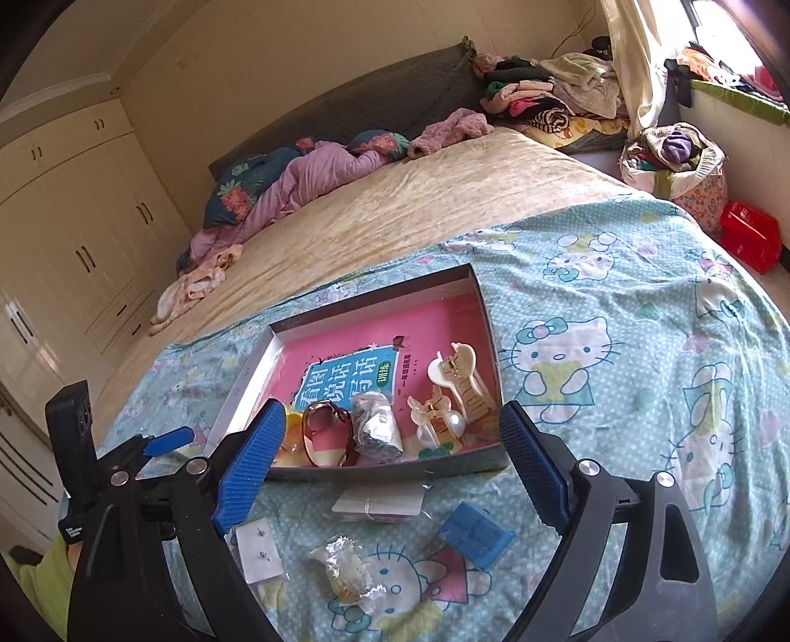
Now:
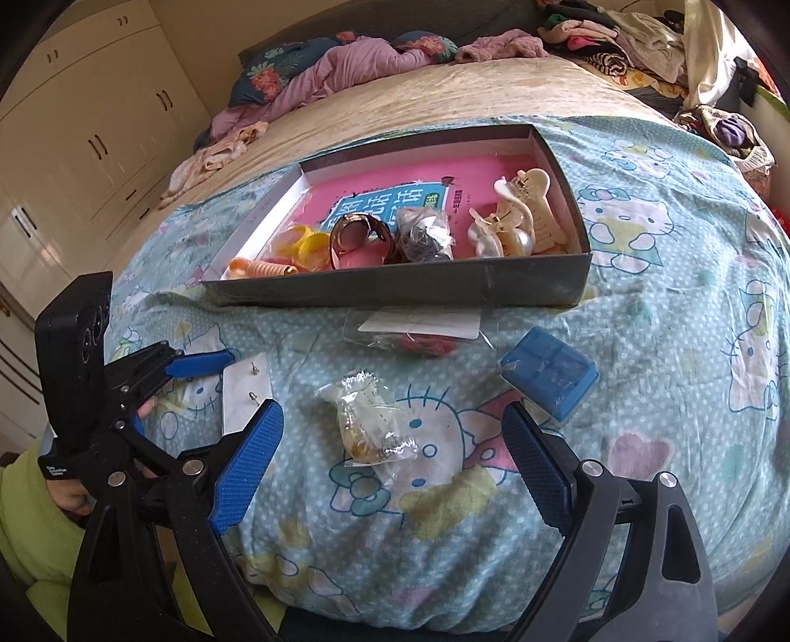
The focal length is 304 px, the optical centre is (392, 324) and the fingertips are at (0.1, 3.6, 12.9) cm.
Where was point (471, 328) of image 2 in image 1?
[416, 506]
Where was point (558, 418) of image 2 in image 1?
[480, 567]
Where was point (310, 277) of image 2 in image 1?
[291, 469]
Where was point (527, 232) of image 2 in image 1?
[458, 412]
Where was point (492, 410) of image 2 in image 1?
[440, 558]
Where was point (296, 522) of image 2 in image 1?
[308, 637]
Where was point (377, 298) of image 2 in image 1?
[346, 476]
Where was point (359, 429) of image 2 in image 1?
[342, 579]
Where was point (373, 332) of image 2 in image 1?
[343, 512]
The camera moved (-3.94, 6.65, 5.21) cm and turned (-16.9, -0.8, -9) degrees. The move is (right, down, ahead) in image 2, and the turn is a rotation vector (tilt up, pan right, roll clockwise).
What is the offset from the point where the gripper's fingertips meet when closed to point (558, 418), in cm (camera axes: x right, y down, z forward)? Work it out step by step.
Match in image 1: (480, 567)
Lens distortion: too large to triangulate
Depth ~ 11.8 cm
Right of the camera ~ 7.5 cm
Down from the camera ~ 4.2 cm
From the fingertips = (right, down, depth) - fingertips = (7.5, 4.2, 11.8) - (0.1, 3.6, 12.9) = (7.4, 0.6, -1.1) cm
If I closed now, would that point be between the fingertips? no
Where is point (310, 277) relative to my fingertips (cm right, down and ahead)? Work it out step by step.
Match in image 1: (291, 469)
Lens distortion: too large to triangulate
Depth ~ 18.7 cm
Right of the camera ~ -5.2 cm
Down from the camera ~ -3.0 cm
From the fingertips = (right, down, depth) - fingertips = (-5.2, -3.0, 18.7) - (0.1, 3.6, 12.9) = (-5.3, -6.6, 5.8) cm
If I closed now, would that point be between the fingertips? no
